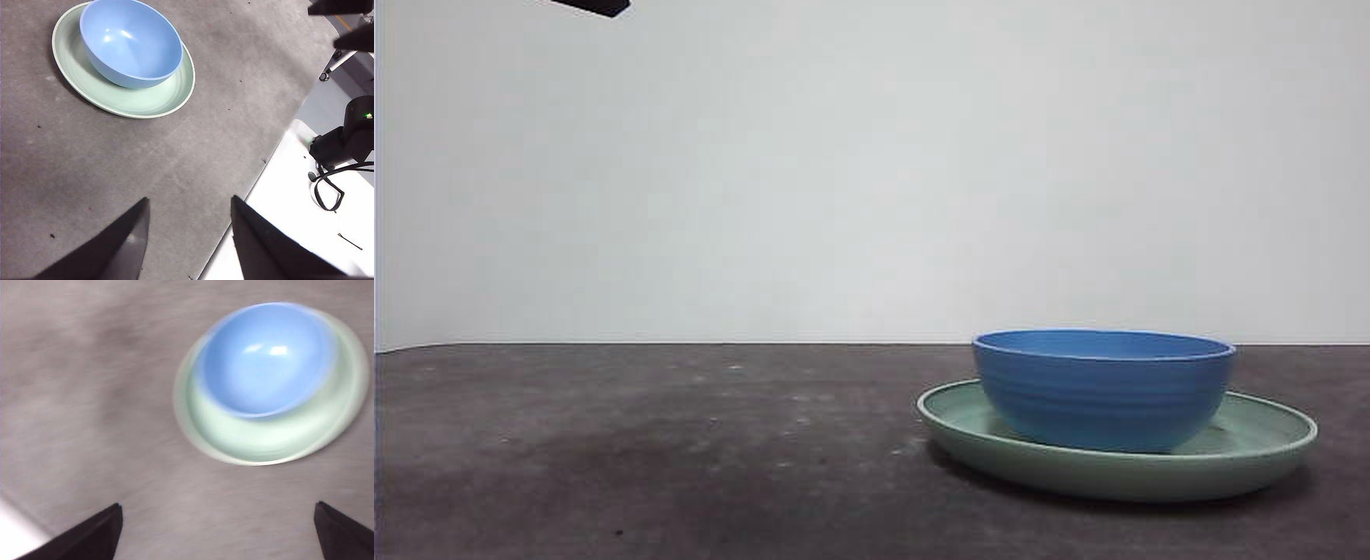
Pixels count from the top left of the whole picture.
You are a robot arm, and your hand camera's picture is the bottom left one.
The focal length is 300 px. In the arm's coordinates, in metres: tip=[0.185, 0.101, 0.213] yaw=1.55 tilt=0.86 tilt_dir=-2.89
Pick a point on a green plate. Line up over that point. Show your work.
Green plate: at (267, 444)
Where the gripper would land: (276, 554)
Error right in the image ~ 0.000 m
Error up in the image ~ 0.111 m
Image right, in the arm's axes = (cos(yaw), sin(yaw)) = (cos(1.55), sin(1.55)) = (0.021, 1.000)
Image up, in the arm's axes = (-sin(yaw), cos(yaw)) = (-1.000, 0.021)
Move = error right * image right + error up * image up = 0.000 * (0.021, 1.000) + 0.111 * (-1.000, 0.021) = (-0.111, 0.002) m
Goal = tip + move = (0.185, 0.101) + (-0.111, 0.002) = (0.074, 0.103) m
Distance to move = sqrt((-0.111)**2 + 0.002**2) = 0.111 m
Lined up already (within 0.02 m)? 0.111 >= 0.02, so no
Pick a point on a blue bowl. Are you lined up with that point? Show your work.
Blue bowl: at (267, 356)
Where the gripper would land: (276, 554)
Error right in the image ~ 0.006 m (measured parallel to the ground, though from here the point appears left of the landing spot)
Error up in the image ~ 0.227 m
Image right, in the arm's axes = (cos(yaw), sin(yaw)) = (cos(1.55), sin(1.55)) = (0.021, 1.000)
Image up, in the arm's axes = (-sin(yaw), cos(yaw)) = (-1.000, 0.021)
Move = error right * image right + error up * image up = 0.006 * (0.021, 1.000) + 0.227 * (-1.000, 0.021) = (-0.227, 0.011) m
Goal = tip + move = (0.185, 0.101) + (-0.227, 0.011) = (-0.042, 0.112) m
Distance to move = sqrt((-0.227)**2 + 0.011**2) = 0.227 m
Lined up (within 0.02 m)? 0.227 >= 0.02, so no
